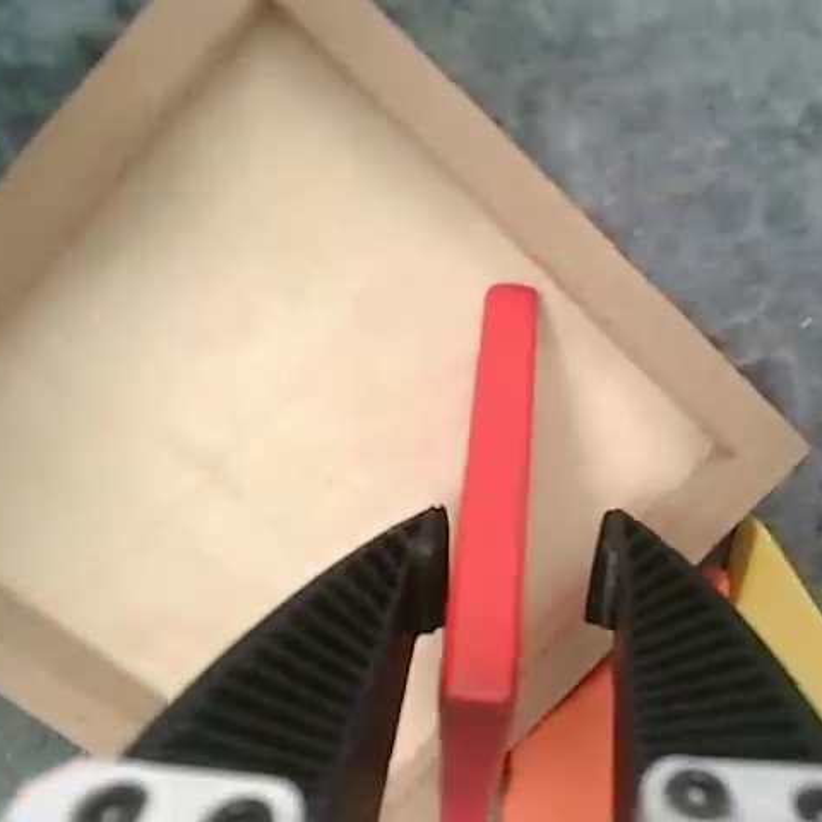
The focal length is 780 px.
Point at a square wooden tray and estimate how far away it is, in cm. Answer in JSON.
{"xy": [216, 286], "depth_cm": 13.3}
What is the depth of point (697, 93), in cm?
13.6
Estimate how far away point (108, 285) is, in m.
0.130
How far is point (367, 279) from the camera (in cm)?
13.6
